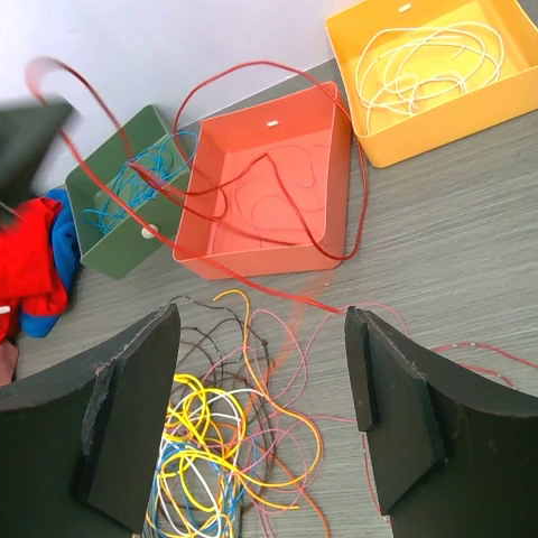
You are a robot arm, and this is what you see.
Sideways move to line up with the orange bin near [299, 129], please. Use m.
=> The TCP must translate sideways to align with the orange bin near [299, 129], by 0.037 metres right.
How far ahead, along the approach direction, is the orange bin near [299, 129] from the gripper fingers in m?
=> The orange bin near [299, 129] lies ahead of the gripper tips, along the gripper axis, by 0.398 metres.
